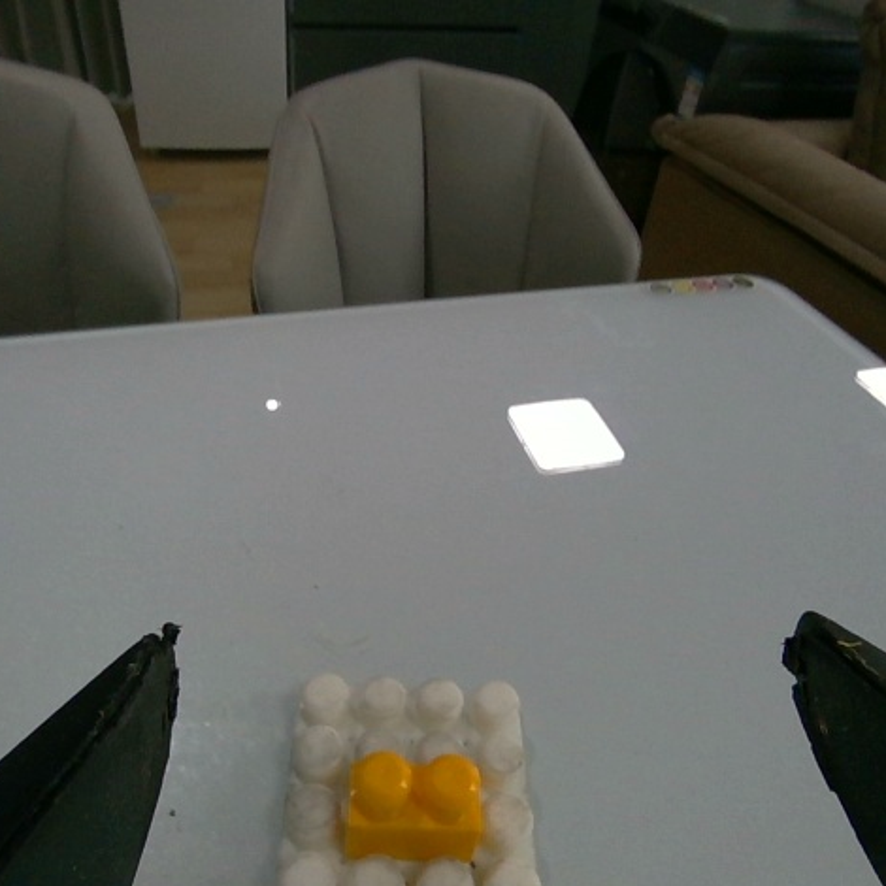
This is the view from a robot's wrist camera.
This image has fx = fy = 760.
**How far forward until the jaws are level with the block at x=415, y=809 (inches)?**
5.6

